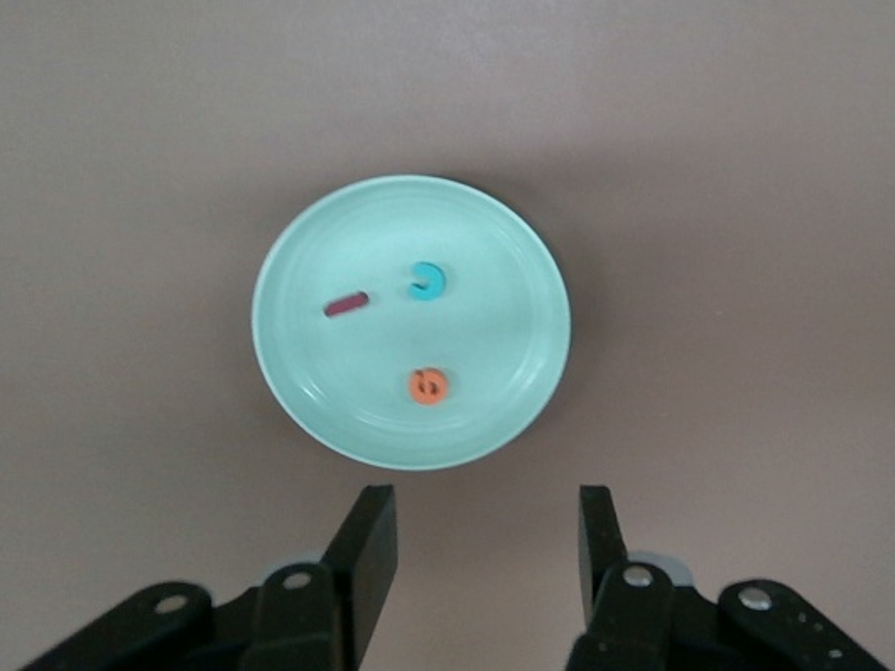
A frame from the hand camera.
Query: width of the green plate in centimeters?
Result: Around 19.9 cm across.
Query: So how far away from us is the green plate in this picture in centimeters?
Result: 43.8 cm or so.
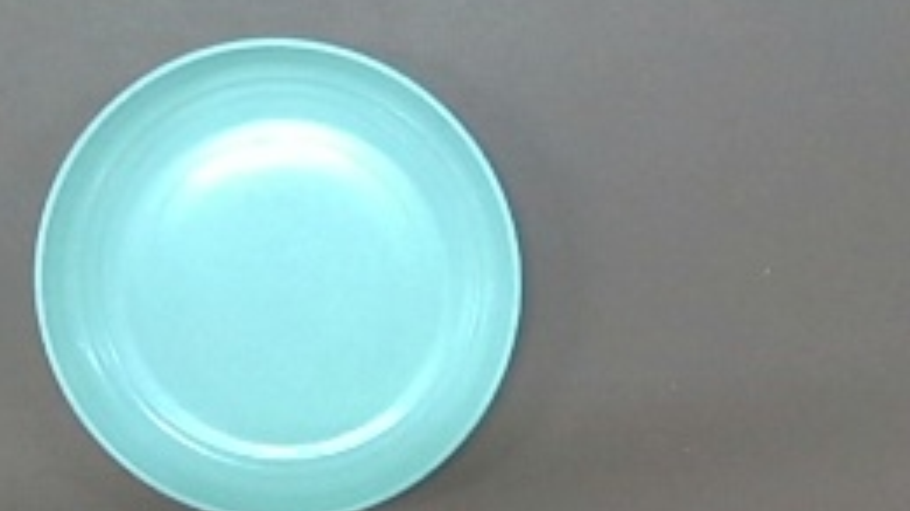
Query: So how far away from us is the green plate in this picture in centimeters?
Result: 56.9 cm or so.
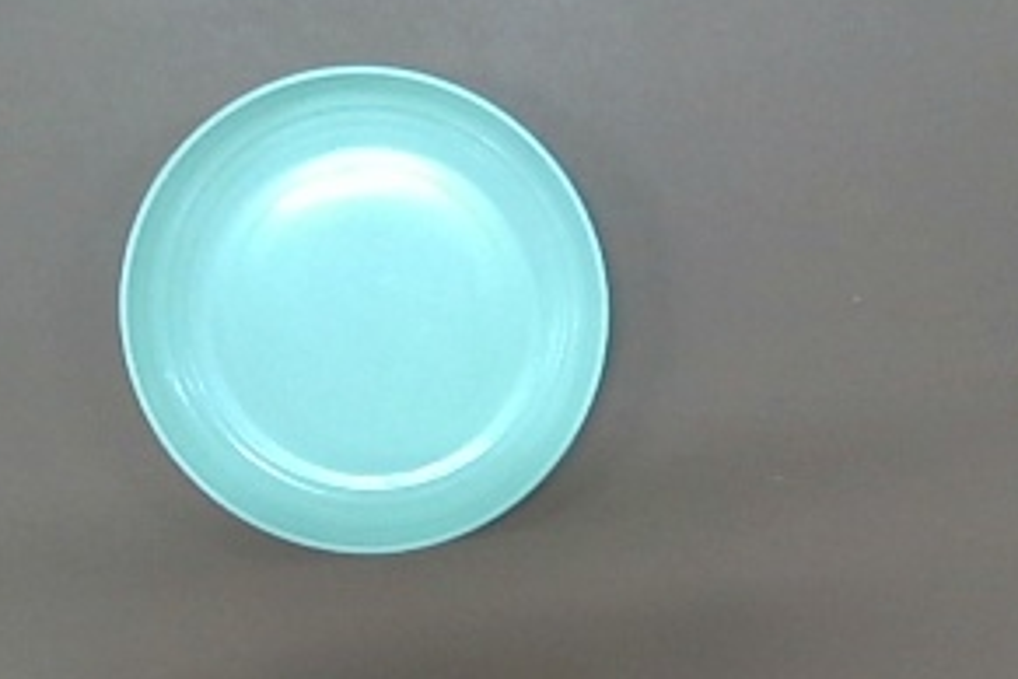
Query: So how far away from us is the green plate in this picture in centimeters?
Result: 56.8 cm or so.
